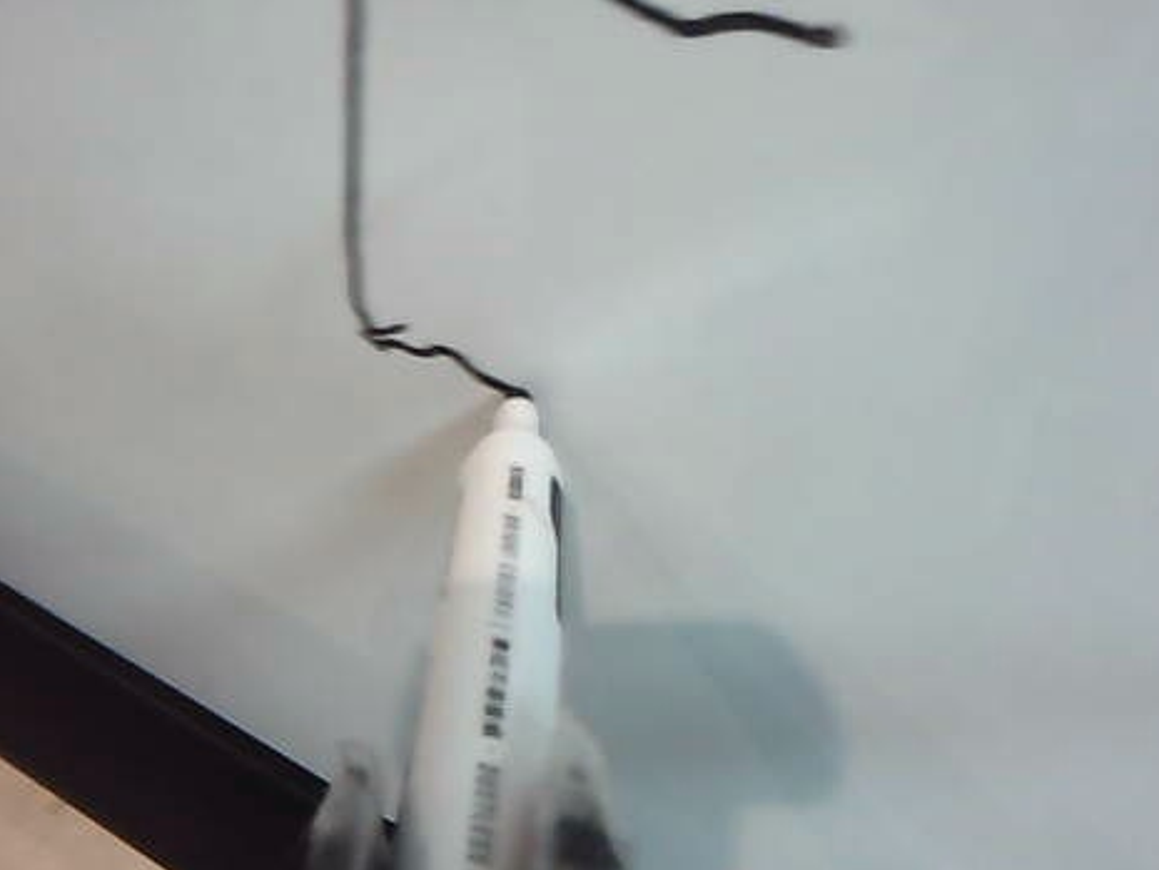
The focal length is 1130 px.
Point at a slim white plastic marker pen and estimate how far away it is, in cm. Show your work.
Location: (489, 711)
Endpoints: (431, 672), (559, 690)
Apparent span = √((559 − 431)² + (690 − 672)²) = 129 px
Real span ≈ 1.3 cm
Distance = focal length × real span / apparent span = 1130 × 1.3 / 129 = 11.4 cm
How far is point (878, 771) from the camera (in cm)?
18.4
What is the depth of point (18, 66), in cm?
20.8
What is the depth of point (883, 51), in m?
0.128
